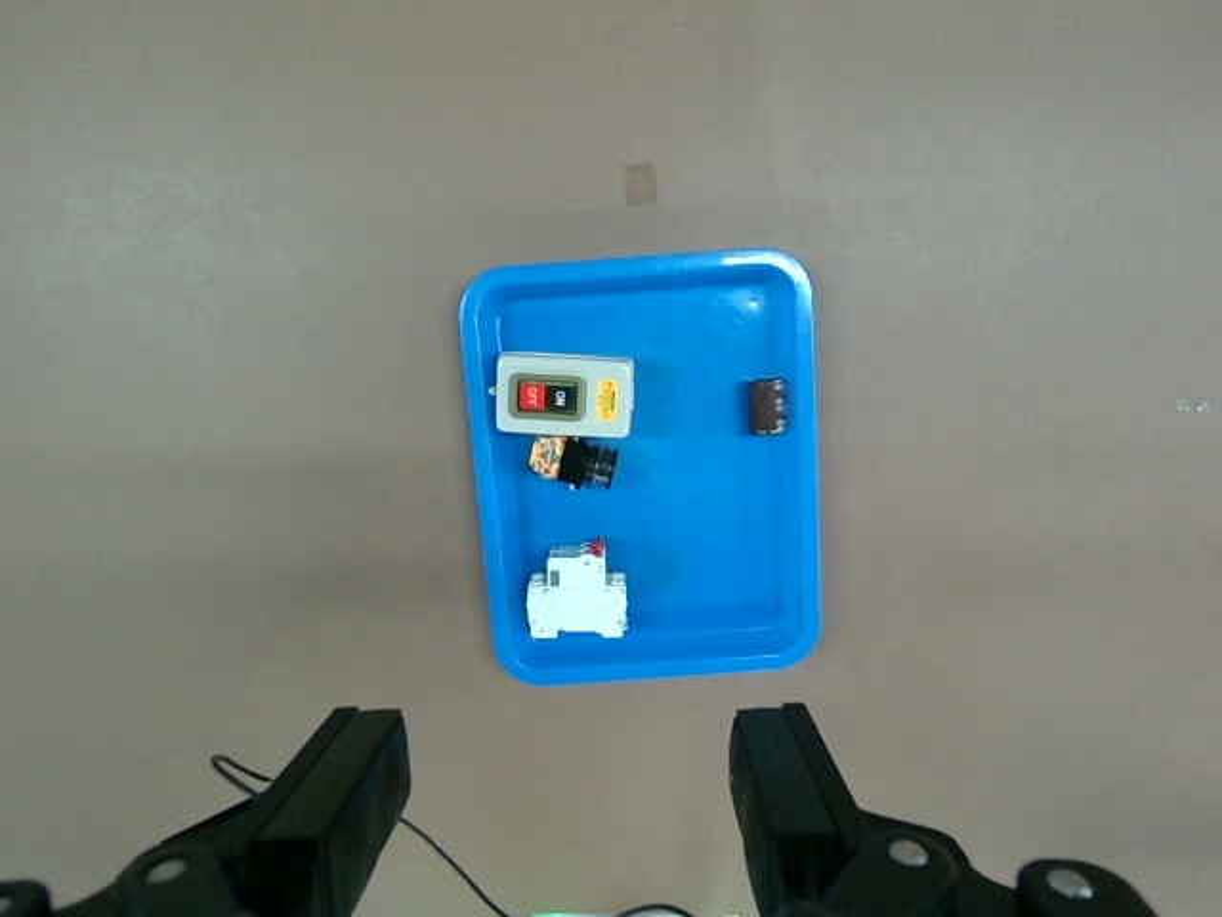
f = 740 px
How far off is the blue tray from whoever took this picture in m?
0.609 m
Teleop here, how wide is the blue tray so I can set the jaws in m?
0.263 m
